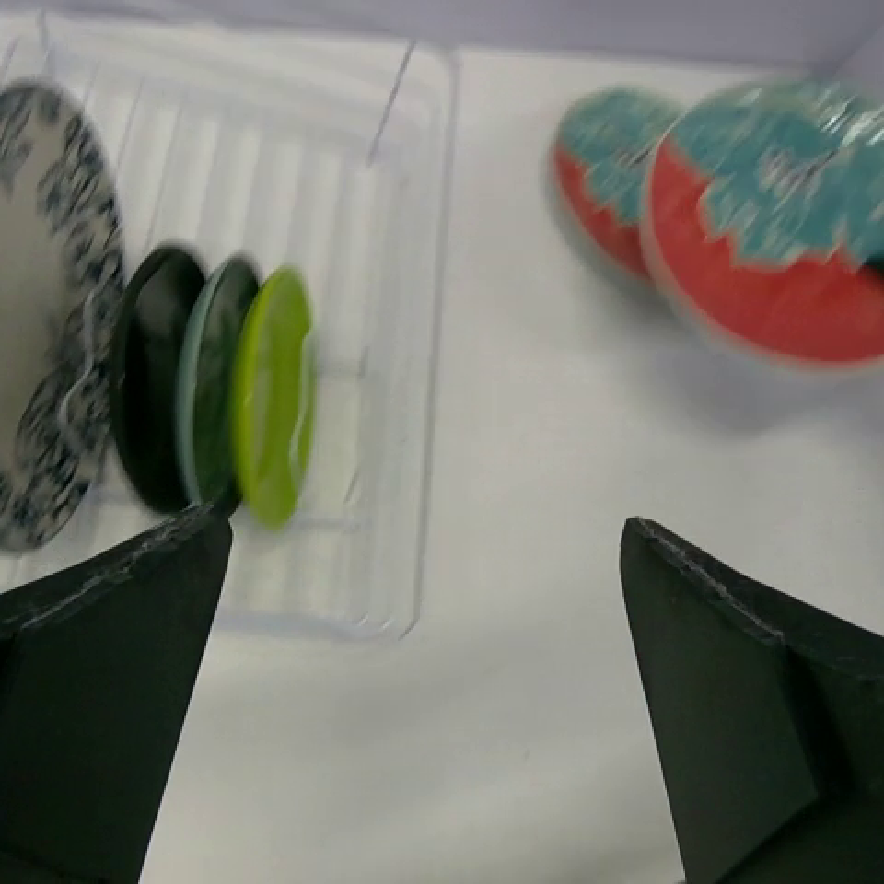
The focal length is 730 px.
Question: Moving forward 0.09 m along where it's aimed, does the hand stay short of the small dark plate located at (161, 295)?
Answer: yes

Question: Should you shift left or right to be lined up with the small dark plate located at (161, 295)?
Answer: left

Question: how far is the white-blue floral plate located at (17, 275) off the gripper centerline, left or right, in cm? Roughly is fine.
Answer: 20 cm to the left

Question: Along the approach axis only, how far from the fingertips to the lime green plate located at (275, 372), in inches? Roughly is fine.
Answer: 7 in

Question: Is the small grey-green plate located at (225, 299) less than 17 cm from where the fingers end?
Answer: no

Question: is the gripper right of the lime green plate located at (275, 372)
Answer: yes

